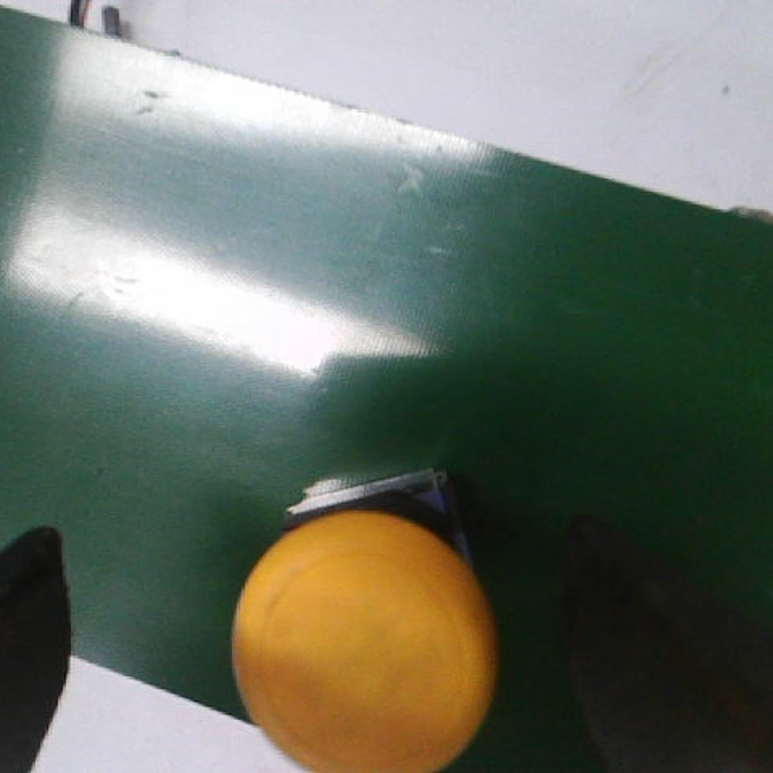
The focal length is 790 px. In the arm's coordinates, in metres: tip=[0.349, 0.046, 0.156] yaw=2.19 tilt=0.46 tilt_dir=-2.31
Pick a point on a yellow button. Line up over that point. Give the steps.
Yellow button: pixel (367, 644)
Where the gripper would land: (331, 584)
Gap right in the image ≈ 0.005 m
Gap up in the image ≈ -0.008 m
Image right, in the arm's axes = (cos(yaw), sin(yaw)) = (cos(2.19), sin(2.19)) = (-0.580, 0.814)
Image up, in the arm's axes = (-sin(yaw), cos(yaw)) = (-0.814, -0.580)
Move = gap right × image right + gap up × image up = 0.005 × (-0.580, 0.814) + (-0.008) × (-0.814, -0.580) = (0.004, 0.009) m
Goal = tip + move = (0.349, 0.046) + (0.004, 0.009) = (0.353, 0.055) m
Length of the move = √(0.004² + 0.009²) = 0.010 m
Lined up to begin with (within 0.02 m)? 0.010 < 0.02, so yes
